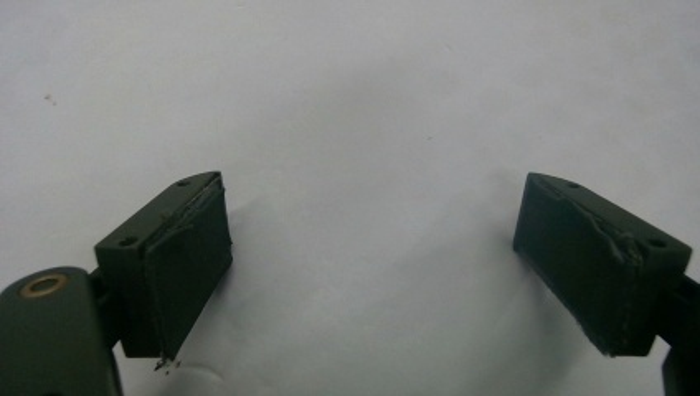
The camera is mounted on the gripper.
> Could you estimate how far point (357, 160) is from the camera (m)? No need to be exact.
It's roughly 0.11 m from the lens.
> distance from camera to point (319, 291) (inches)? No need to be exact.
4 in or so.
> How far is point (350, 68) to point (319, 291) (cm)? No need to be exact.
Roughly 8 cm in a straight line.
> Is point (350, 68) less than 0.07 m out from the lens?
No
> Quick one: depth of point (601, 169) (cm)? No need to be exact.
11 cm or so.
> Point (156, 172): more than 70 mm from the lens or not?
Yes
